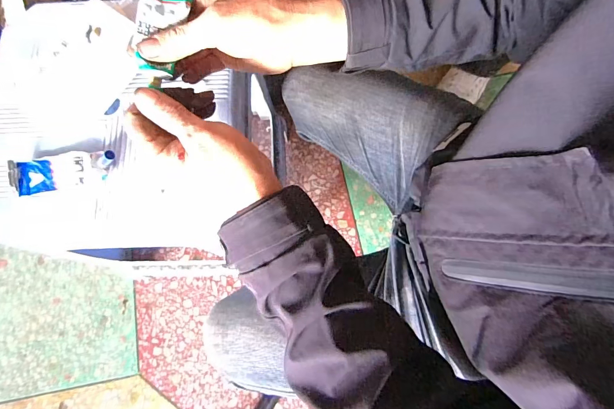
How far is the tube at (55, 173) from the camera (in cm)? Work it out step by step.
Opposite edges: (9, 178), (115, 163)
Real span ≈ 10.7 cm
Span in pixels = sqrt((115 - 9)^2 + (178 - 163)^2) = 107 px
Focal length ≈ 340 px
Depth = focal length * real span / span in pixels = 340 * 10.7 / 107 = 34.0 cm
